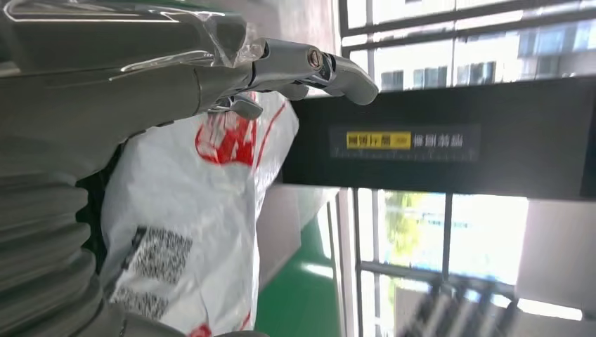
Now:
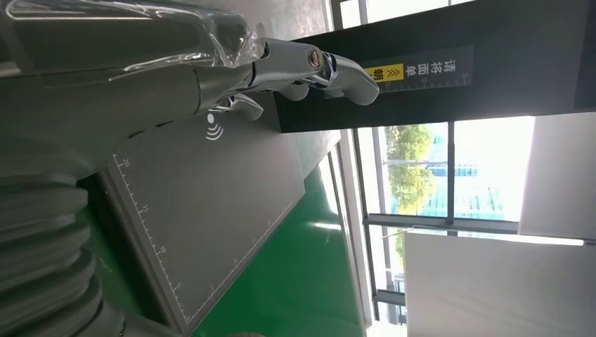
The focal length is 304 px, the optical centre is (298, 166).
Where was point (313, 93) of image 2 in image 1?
[319, 150]
